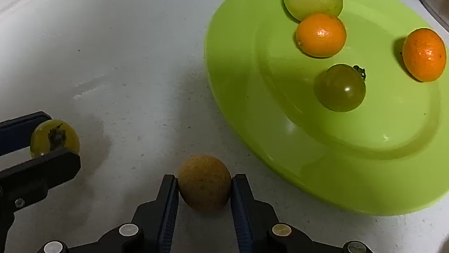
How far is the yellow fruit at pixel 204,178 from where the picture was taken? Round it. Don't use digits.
Eleven centimetres

